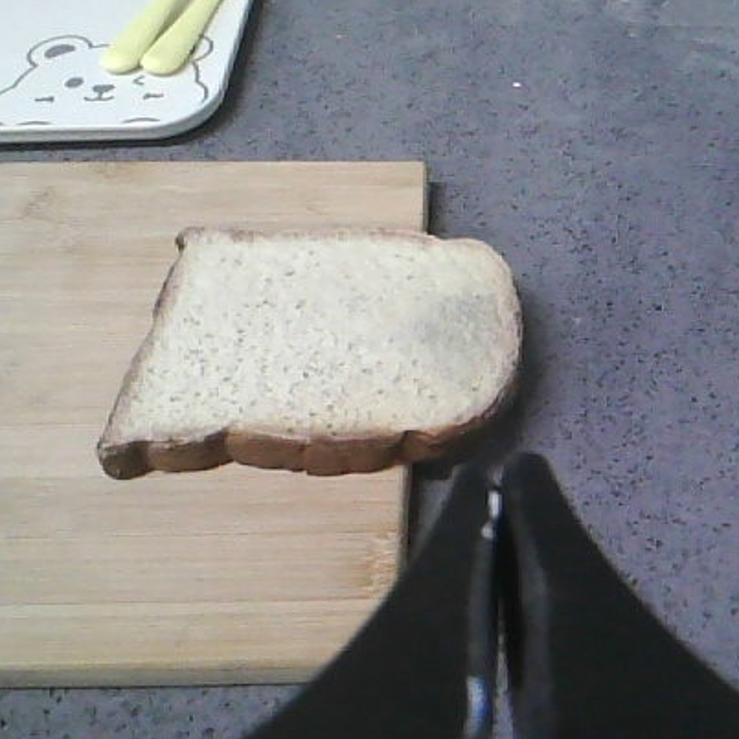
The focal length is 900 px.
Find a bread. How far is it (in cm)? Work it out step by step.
Pixel: (337, 350)
Endpoints: (138, 352), (519, 352)
Size in the image = 519 − 138 = 381 px
Actual size ≈ 13.8 cm
Distance = focal length × actual size ÷ size in the image = 900 × 13.8 ÷ 381 = 32.6 cm
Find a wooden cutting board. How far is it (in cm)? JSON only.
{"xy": [59, 574], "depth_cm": 28.6}
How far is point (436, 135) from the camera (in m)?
0.48
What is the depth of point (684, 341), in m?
0.38
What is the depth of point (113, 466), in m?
0.30
